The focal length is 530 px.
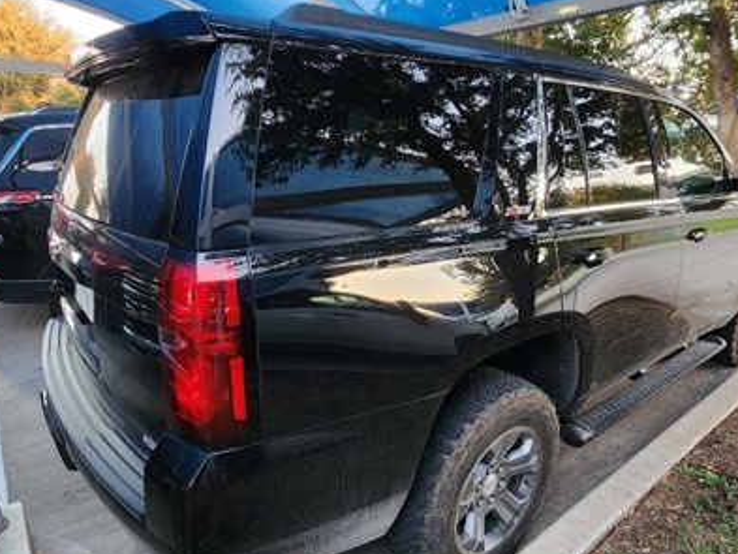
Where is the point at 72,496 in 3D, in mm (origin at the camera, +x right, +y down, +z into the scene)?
(-1559, 1152, 2764)

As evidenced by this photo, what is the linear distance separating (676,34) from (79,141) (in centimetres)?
1807

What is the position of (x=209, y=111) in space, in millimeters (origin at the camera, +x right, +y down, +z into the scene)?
(-442, -457, 1464)

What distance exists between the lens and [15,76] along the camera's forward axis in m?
27.3

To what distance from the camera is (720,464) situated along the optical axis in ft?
9.27

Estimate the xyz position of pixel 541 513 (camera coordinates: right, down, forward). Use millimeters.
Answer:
(870, 1195, 2686)

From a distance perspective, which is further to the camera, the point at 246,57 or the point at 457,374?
the point at 457,374

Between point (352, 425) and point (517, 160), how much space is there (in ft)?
4.12

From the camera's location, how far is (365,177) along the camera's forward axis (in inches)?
67.8

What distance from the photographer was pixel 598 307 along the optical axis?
2.47 m

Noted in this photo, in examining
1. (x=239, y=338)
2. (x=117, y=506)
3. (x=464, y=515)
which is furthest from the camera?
(x=464, y=515)

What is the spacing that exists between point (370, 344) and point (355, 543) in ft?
2.38

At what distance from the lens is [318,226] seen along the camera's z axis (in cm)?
159

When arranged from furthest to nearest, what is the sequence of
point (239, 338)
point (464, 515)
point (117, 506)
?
point (464, 515), point (117, 506), point (239, 338)

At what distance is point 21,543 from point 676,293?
10.6 feet

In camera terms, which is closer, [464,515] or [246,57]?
[246,57]

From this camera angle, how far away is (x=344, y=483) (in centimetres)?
170

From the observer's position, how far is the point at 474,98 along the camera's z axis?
203 centimetres

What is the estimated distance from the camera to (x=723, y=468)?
9.17ft

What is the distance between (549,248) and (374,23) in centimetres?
110

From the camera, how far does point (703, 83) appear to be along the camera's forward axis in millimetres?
18729

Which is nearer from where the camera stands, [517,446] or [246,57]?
[246,57]

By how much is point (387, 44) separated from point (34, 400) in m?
3.56
